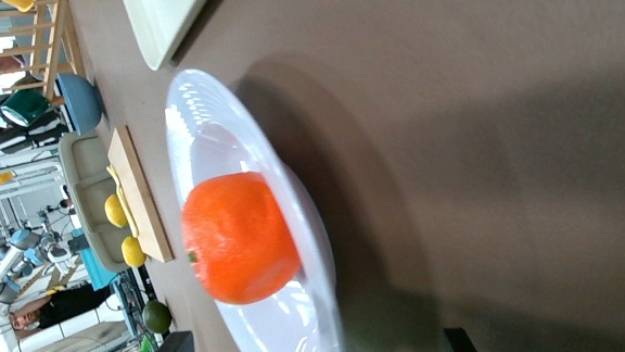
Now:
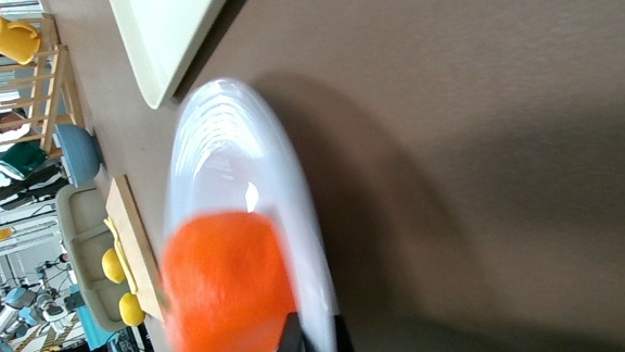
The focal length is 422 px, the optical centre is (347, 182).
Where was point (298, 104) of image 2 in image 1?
[274, 78]
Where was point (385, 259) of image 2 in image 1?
[337, 206]
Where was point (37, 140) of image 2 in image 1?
[39, 88]
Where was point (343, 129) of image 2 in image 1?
[307, 102]
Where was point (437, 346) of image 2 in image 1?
[372, 273]
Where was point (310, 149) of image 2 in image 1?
[284, 116]
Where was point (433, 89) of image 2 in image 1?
[366, 79]
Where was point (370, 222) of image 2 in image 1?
[326, 177]
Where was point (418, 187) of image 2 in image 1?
[358, 151]
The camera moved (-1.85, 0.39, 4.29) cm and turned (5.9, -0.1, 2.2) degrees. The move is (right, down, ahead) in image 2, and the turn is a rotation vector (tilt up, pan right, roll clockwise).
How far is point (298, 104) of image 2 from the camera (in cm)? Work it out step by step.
Same point in image 1: (274, 78)
Lens distortion: small
Corrected for the turn = (274, 78) rotated by (-5.9, 0.1, -2.2) degrees = (273, 126)
Shift in x = 273 − 298 = -25 px
Pixels from centre = 273 − 347 = -74 px
Depth = (focal length × move right − pixels from centre × move ahead) / shift = (422 × (-1.85) − (-74) × 4.29) / (-25) = (-780.7 − (-317.46)) / (-25) = -463.24 / (-25) = 18.5 cm
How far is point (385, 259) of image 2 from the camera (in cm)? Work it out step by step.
Same point in image 1: (337, 206)
Lens distortion: small
Corrected for the turn = (337, 206) rotated by (-5.9, 0.1, -2.2) degrees = (339, 250)
Shift in x = 339 − 385 = -46 px
Pixels from centre = 339 − 347 = -8 px
Depth = (focal length × move right − pixels from centre × move ahead) / shift = (422 × (-1.85) − (-8) × 4.29) / (-46) = (-780.7 − (-34.32)) / (-46) = -746.38 / (-46) = 16.2 cm
